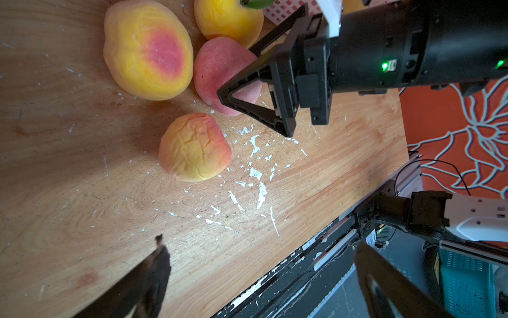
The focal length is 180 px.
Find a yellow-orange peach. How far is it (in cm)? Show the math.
Pixel: (194, 149)
Opposite edges: (160, 165), (222, 133)
Span in the image = √((222 − 160)² + (165 − 133)²) = 70 px
Physical span ≈ 6.7 cm
Depth = focal length × physical span / span in the image = 180 × 6.7 / 70 = 17.2 cm
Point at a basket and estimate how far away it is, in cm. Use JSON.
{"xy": [466, 273], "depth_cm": 54.5}
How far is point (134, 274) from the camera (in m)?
0.075
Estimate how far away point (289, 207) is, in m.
0.306
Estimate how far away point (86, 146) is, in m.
0.175
